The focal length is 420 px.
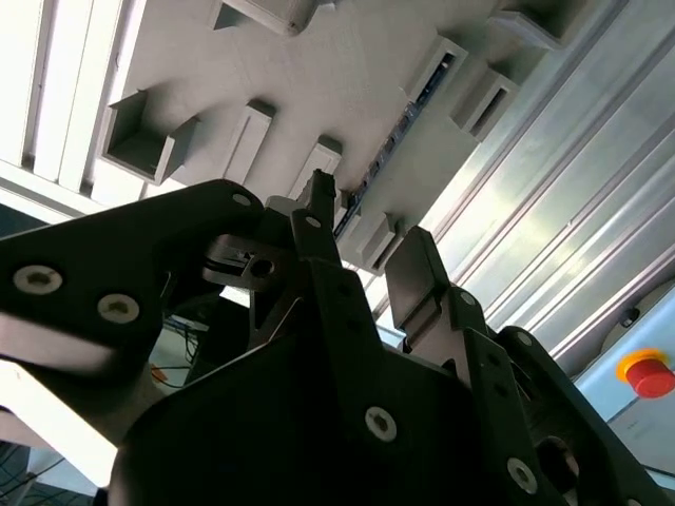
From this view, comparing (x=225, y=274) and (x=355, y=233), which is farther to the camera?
(x=355, y=233)

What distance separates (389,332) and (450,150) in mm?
164

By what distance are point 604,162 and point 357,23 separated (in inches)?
7.23

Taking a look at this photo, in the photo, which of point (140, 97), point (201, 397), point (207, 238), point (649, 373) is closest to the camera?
point (201, 397)

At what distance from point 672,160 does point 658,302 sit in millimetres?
99

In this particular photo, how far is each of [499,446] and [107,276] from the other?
7.4 centimetres

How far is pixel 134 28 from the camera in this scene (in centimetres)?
23.9

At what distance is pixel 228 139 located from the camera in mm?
266

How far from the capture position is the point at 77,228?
0.077 m

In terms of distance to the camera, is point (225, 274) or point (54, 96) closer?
point (225, 274)

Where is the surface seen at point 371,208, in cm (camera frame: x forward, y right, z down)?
(28.9, 2.5, -2.9)

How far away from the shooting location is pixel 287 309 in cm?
9.9

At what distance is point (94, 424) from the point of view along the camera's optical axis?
6.2cm

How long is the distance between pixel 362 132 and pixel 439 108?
0.159ft

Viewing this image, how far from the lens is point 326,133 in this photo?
0.261m

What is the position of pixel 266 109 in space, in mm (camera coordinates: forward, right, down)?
(254, -43, -86)

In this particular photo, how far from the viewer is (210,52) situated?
0.782ft

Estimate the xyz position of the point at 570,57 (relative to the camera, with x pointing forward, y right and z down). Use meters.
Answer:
(0.239, 0.135, -0.111)

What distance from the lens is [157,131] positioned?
26.5 cm

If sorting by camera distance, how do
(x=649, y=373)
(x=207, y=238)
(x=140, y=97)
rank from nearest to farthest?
(x=207, y=238), (x=140, y=97), (x=649, y=373)

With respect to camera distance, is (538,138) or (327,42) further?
(538,138)

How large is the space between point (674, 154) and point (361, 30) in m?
0.217

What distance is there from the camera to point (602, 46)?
0.236 m
